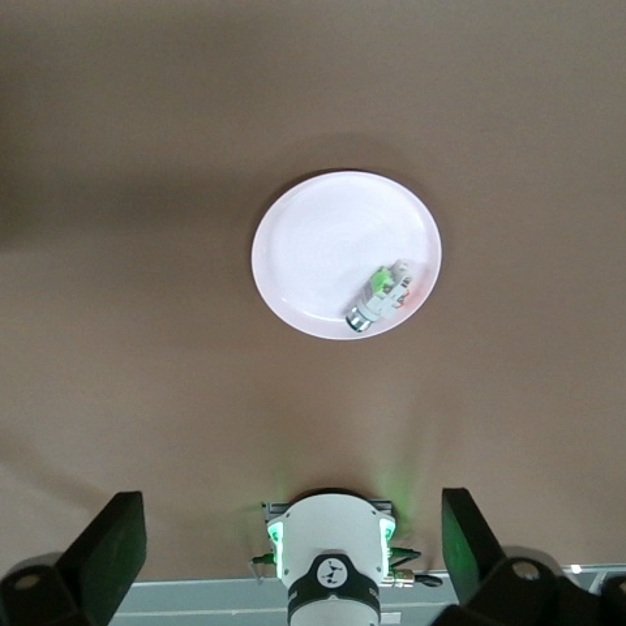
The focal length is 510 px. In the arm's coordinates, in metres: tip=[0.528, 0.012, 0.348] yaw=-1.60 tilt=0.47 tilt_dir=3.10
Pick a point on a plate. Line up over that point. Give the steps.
Plate: pixel (342, 224)
Going straight down, the gripper lands at: (312, 167)
Gap right in the picture ≈ 0.029 m
Gap up in the picture ≈ -0.055 m
Picture right, in the arm's axes = (cos(yaw), sin(yaw)) = (cos(-1.60), sin(-1.60)) = (-0.029, -1.000)
Picture up, in the arm's axes = (-sin(yaw), cos(yaw)) = (1.000, -0.029)
Move = gap right × picture right + gap up × picture up = 0.029 × (-0.029, -1.000) + (-0.055) × (1.000, -0.029) = (-0.056, -0.027) m
Target = tip + move = (0.528, 0.012) + (-0.056, -0.027) = (0.472, -0.015) m
Length of the move = √((-0.056)² + (-0.027)²) = 0.062 m
Already lined up (within 0.02 m)? 0.062 ≥ 0.02, so no
